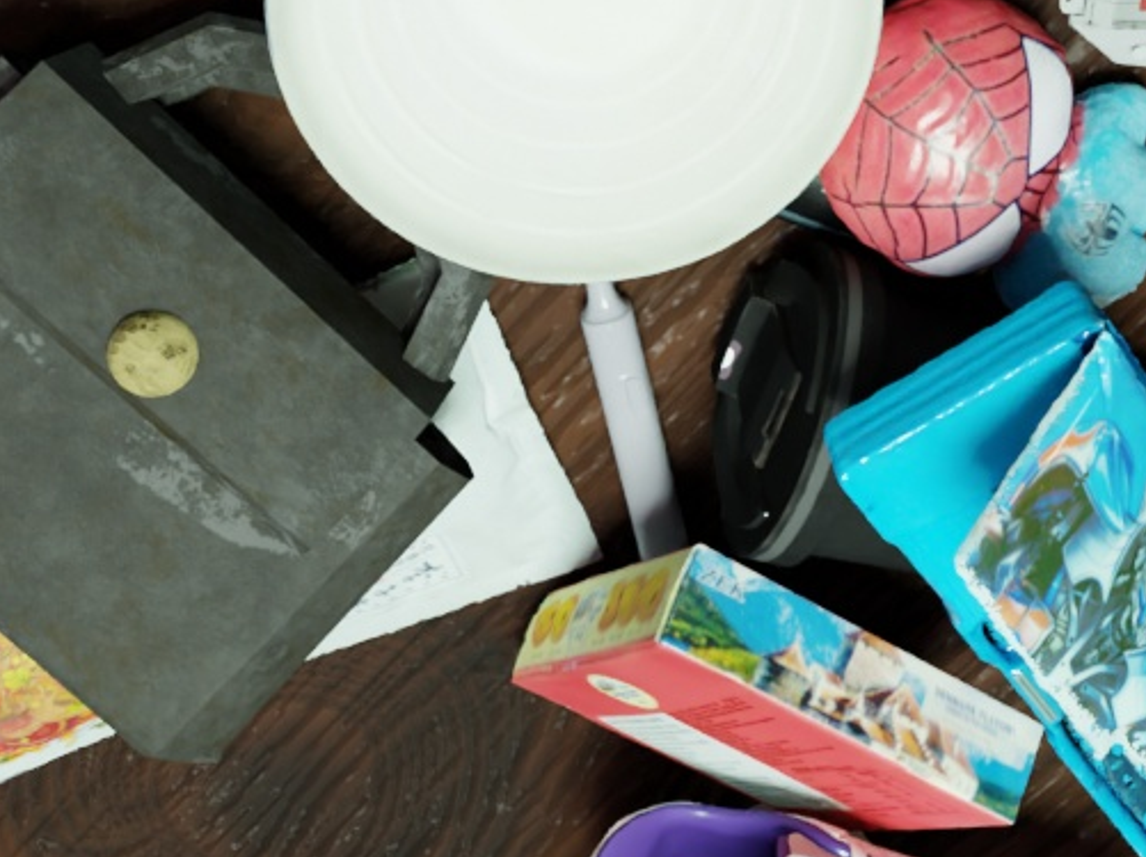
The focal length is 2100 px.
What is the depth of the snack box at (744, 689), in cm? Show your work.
Edges: (546, 595), (1015, 819)
Real span across the line of sight ~ 18.4 cm
Span in the image = sqrt((1015 - 546)**2 + (819 - 595)**2) = 520 px
Depth = focal length * real span / span in the image = 2100 * 18.4 / 520 = 74.3 cm
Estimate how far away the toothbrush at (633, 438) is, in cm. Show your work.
Edges: (599, 282), (666, 554)
Real span across the line of sight ~ 9.8 cm
Span in the image = sqrt((666 - 599)**2 + (554 - 282)**2) = 280 px
Depth = focal length * real span / span in the image = 2100 * 9.8 / 280 = 73.5 cm
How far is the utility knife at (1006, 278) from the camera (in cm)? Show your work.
Edges: (781, 219), (1145, 246)
Real span across the line of sight ~ 12.4 cm
Span in the image = sqrt((1145 - 781)**2 + (246 - 219)**2) = 365 px
Depth = focal length * real span / span in the image = 2100 * 12.4 / 365 = 71.3 cm
